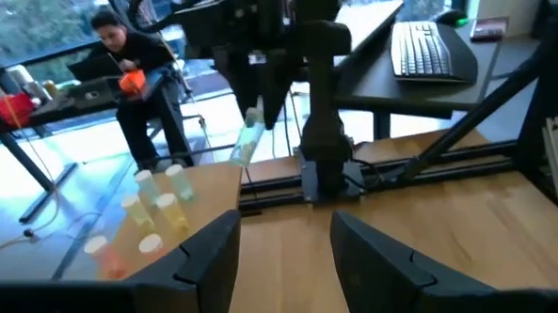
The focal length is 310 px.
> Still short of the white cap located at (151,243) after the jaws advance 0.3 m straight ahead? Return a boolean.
false
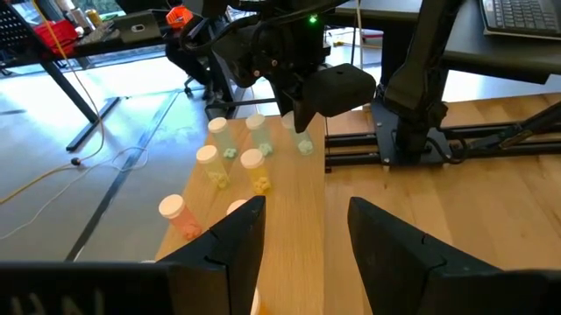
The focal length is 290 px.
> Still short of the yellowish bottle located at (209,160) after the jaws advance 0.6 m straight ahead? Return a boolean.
false
